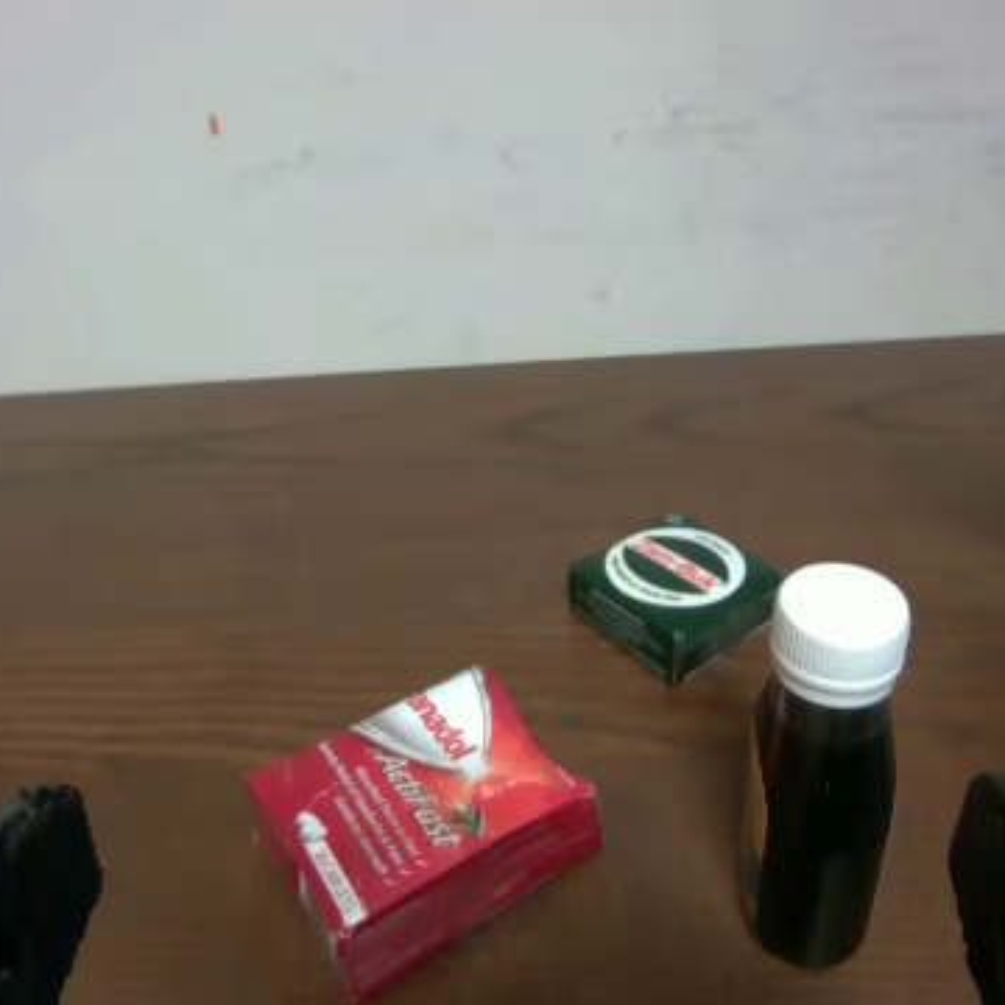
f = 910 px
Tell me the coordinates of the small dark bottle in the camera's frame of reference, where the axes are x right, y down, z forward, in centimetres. (7.7, 7.0, 21.8)
